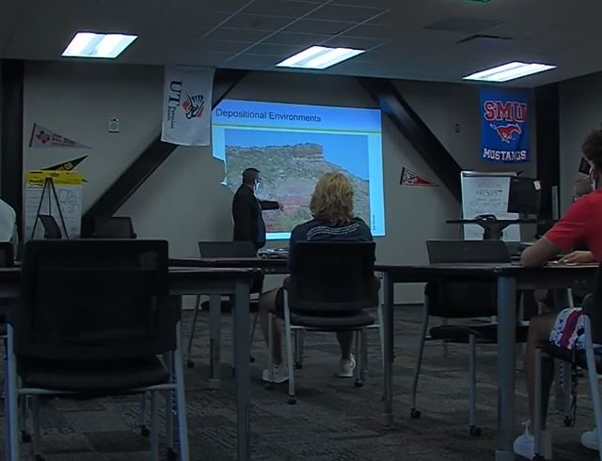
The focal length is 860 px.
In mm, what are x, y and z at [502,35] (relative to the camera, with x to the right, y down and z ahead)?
(1922, -1863, 8227)

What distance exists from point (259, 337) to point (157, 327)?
15.6 feet

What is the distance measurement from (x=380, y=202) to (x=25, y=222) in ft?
14.0

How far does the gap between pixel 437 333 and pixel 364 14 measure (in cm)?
443

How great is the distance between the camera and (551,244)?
109 inches

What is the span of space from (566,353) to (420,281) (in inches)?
34.9

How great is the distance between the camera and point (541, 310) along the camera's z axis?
16.4 feet

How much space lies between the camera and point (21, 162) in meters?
9.14

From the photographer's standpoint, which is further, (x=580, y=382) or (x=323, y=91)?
(x=323, y=91)

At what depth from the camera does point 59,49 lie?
8453 millimetres

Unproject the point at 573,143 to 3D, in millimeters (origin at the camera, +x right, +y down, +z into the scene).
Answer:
(3564, -1145, 11305)

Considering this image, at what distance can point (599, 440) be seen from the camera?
2.57 meters

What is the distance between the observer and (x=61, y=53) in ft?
28.3

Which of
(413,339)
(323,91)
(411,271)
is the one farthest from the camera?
(323,91)

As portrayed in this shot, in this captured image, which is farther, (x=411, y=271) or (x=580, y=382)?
(x=580, y=382)

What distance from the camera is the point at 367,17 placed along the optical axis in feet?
24.3

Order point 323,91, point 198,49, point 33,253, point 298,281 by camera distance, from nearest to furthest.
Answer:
point 33,253 < point 298,281 < point 198,49 < point 323,91

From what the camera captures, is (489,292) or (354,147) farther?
(354,147)

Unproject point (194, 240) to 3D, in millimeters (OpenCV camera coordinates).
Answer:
(-1222, 118, 9891)

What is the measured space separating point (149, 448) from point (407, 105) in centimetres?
809

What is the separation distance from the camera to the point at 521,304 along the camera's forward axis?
4.23 m

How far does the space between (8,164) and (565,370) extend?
695 centimetres

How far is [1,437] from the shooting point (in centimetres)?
340
